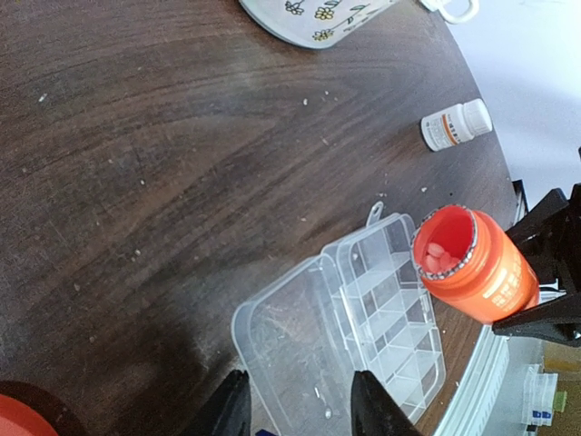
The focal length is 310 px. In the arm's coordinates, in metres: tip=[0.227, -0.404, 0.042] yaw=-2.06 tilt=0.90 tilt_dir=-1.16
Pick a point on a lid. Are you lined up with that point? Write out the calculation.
Lid: at (349, 311)
Going straight down, the gripper lands at: (252, 367)
Gap right in the picture ≈ 0.049 m
Gap up in the picture ≈ 0.024 m
Picture right, in the arm's axes = (cos(yaw), sin(yaw)) = (cos(-2.06), sin(-2.06)) = (-0.470, -0.883)
Picture up, in the arm's axes = (-sin(yaw), cos(yaw)) = (0.883, -0.470)
Move = gap right × picture right + gap up × picture up = 0.049 × (-0.470, -0.883) + 0.024 × (0.883, -0.470) = (-0.002, -0.055) m
Goal = tip + move = (0.227, -0.404) + (-0.002, -0.055) = (0.225, -0.459) m
Length of the move = √((-0.002)² + (-0.055)²) = 0.055 m
Lined up (within 0.02 m)? 0.055 ≥ 0.02, so no
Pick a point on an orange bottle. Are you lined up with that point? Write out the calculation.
Orange bottle: at (470, 267)
Going straight down, the gripper lands at: (252, 367)
Gap right in the picture ≈ 0.081 m
Gap up in the picture ≈ 0.042 m
Picture right, in the arm's axes = (cos(yaw), sin(yaw)) = (cos(-2.06), sin(-2.06)) = (-0.470, -0.883)
Picture up, in the arm's axes = (-sin(yaw), cos(yaw)) = (0.883, -0.470)
Move = gap right × picture right + gap up × picture up = 0.081 × (-0.470, -0.883) + 0.042 × (0.883, -0.470) = (-0.001, -0.091) m
Goal = tip + move = (0.227, -0.404) + (-0.001, -0.091) = (0.226, -0.495) m
Length of the move = √((-0.001)² + (-0.091)²) = 0.091 m
Lined up (within 0.02 m)? 0.091 ≥ 0.02, so no
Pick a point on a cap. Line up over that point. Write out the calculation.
Cap: at (477, 115)
Going straight down, the gripper lands at: (252, 367)
Gap right in the picture ≈ 0.159 m
Gap up in the picture ≈ 0.166 m
Picture right, in the arm's axes = (cos(yaw), sin(yaw)) = (cos(-2.06), sin(-2.06)) = (-0.470, -0.883)
Picture up, in the arm's axes = (-sin(yaw), cos(yaw)) = (0.883, -0.470)
Move = gap right × picture right + gap up × picture up = 0.159 × (-0.470, -0.883) + 0.166 × (0.883, -0.470) = (0.072, -0.218) m
Goal = tip + move = (0.227, -0.404) + (0.072, -0.218) = (0.299, -0.622) m
Length of the move = √(0.072² + (-0.218)²) = 0.230 m
Lined up before the move (within 0.02 m)? 0.230 ≥ 0.02, so no
